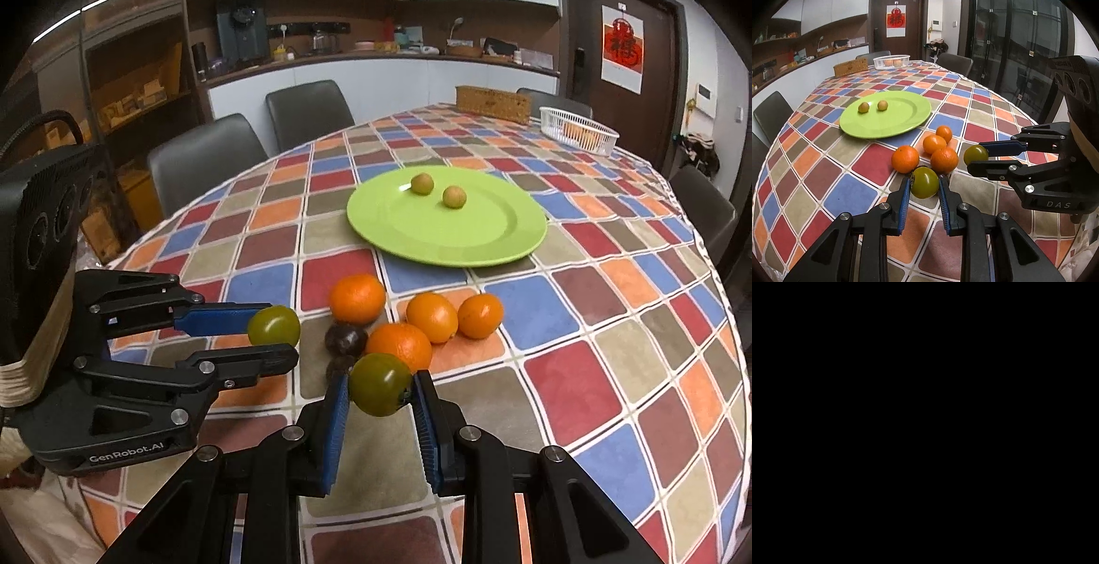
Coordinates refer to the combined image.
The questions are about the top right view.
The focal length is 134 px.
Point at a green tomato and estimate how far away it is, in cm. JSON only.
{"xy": [924, 183], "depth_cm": 10.9}
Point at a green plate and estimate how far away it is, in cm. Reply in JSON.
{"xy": [901, 121], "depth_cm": 28.2}
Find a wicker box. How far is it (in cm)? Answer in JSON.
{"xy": [850, 67], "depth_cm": 70.3}
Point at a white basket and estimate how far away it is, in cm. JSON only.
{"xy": [891, 61], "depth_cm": 68.4}
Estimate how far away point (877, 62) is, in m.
0.72
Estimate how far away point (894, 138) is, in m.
0.25
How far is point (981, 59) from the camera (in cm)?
139.5
